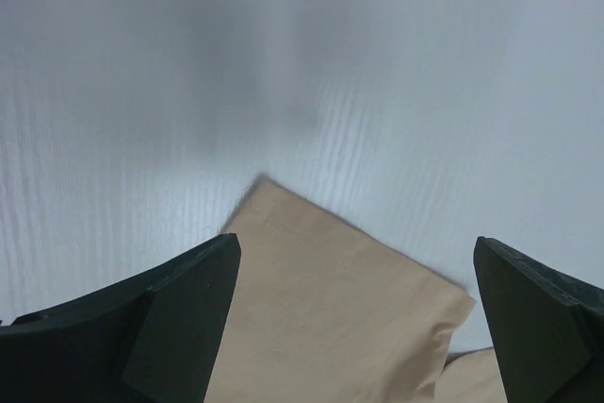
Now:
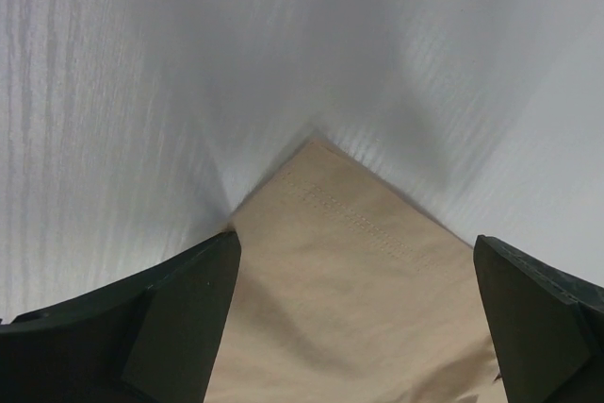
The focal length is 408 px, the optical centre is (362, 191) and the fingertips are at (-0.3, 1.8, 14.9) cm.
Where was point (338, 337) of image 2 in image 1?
[304, 340]
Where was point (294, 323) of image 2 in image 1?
[266, 329]
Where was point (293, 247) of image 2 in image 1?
[258, 265]
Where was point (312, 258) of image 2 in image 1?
[275, 273]
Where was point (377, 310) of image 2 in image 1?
[334, 314]
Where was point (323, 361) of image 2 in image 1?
[291, 360]
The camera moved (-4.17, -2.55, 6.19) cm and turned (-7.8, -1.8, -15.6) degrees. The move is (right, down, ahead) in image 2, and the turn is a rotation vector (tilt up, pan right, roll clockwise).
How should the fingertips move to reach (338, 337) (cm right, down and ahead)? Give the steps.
Same point in image 1: (304, 340)
Lens distortion: small
With the camera's turn undone = (304, 340) rotated by (7.8, 1.8, 15.6) degrees = (290, 262)
Shift in y = 262 - 337 = -75 px
Pixels from centre = 262 - 191 = 71 px
Depth = (focal length · move down - pixels from centre · move ahead) / shift = (408 · (-2.55) - 71 · 6.19) / (-75) = (-1040.4 - 439.49) / (-75) = -1479.89 / (-75) = 19.7 cm
Right of the camera = (x - centre x) · depth / focal length = (338 - 362) · 19.7 / 408 = -1.2 cm
Down from the camera = (y - centre y) · depth / focal length = (337 - 191) · 19.7 / 408 = 7.0 cm
From the fingertips = (right, down, depth) - fingertips = (-1.2, 7.0, 19.7) - (-0.3, 1.8, 14.9) = (-0.9, 5.2, 4.8) cm
If I closed now, would that point be between the fingertips? no
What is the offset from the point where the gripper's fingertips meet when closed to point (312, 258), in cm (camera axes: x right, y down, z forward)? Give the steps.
Same point in image 1: (275, 273)
Lens distortion: small
With the camera's turn undone = (275, 273) rotated by (7.8, 1.8, 15.6) degrees = (278, 193)
Shift in y = 193 - 258 = -65 px
Pixels from centre = 193 - 191 = 2 px
Depth = (focal length · move down - pixels from centre · move ahead) / shift = (408 · (-2.55) - 2 · 6.19) / (-65) = (-1040.4 - 12.38) / (-65) = -1052.78 / (-65) = 16.2 cm
Right of the camera = (x - centre x) · depth / focal length = (312 - 362) · 16.2 / 408 = -2.0 cm
Down from the camera = (y - centre y) · depth / focal length = (258 - 191) · 16.2 / 408 = 2.7 cm
From the fingertips = (right, down, depth) - fingertips = (-2.0, 2.7, 16.2) - (-0.3, 1.8, 14.9) = (-1.7, 0.9, 1.3) cm
If I closed now, would that point be between the fingertips? maybe
